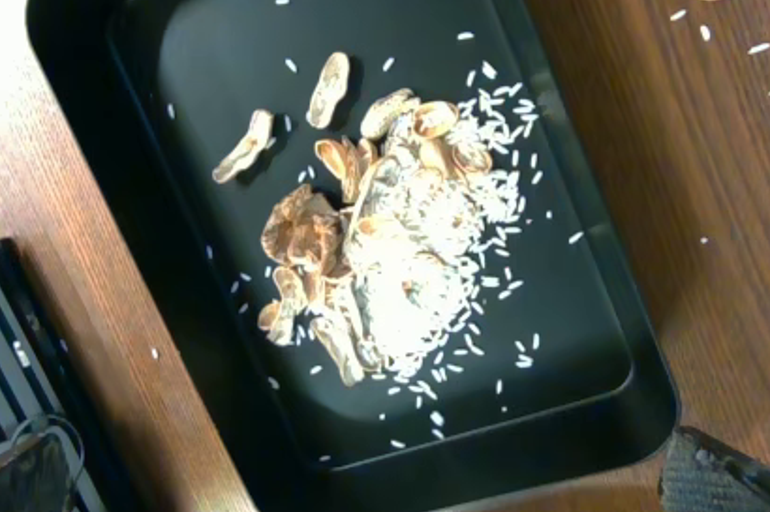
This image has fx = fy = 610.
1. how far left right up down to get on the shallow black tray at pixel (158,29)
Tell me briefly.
3.8 in left and 1.6 in up, roughly.
